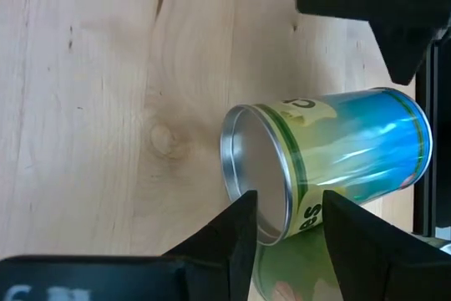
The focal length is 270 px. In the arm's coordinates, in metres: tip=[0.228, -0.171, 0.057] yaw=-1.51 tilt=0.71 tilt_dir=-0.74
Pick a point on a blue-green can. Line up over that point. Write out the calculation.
Blue-green can: pixel (328, 163)
Where the gripper would land: (289, 200)
Gap right in the picture ≈ 0.017 m
Gap up in the picture ≈ 0.015 m
Picture right, in the arm's axes = (cos(yaw), sin(yaw)) = (cos(-1.51), sin(-1.51)) = (0.061, -0.998)
Picture up, in the arm's axes = (-sin(yaw), cos(yaw)) = (0.998, 0.061)
Move = gap right × picture right + gap up × picture up = 0.017 × (0.061, -0.998) + 0.015 × (0.998, 0.061) = (0.016, -0.016) m
Target = tip + move = (0.228, -0.171) + (0.016, -0.016) = (0.244, -0.187) m
Distance to move = √(0.016² + (-0.016)²) = 0.023 m
Lined up before the move (within 0.02 m)? 0.023 ≥ 0.02, so no
